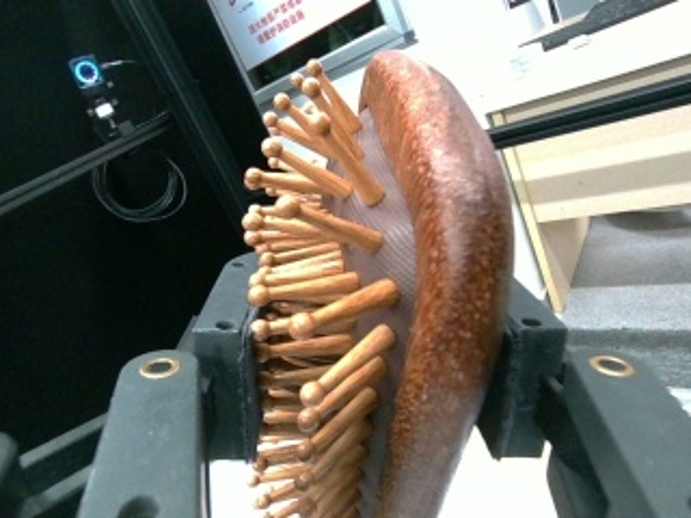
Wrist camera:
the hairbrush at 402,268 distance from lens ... 3.3 in
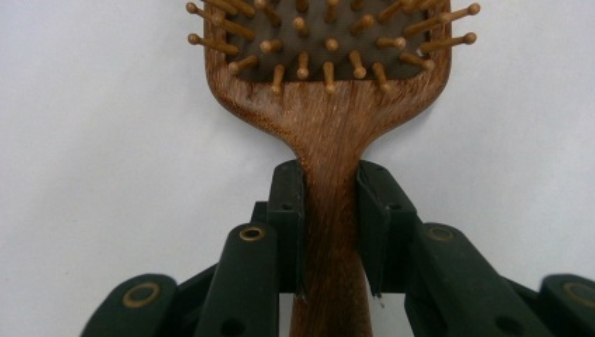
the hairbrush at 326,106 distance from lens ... 3.4 in
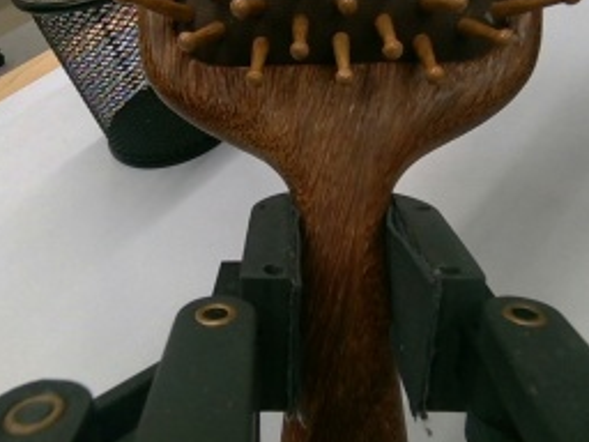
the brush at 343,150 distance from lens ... 3.2 in
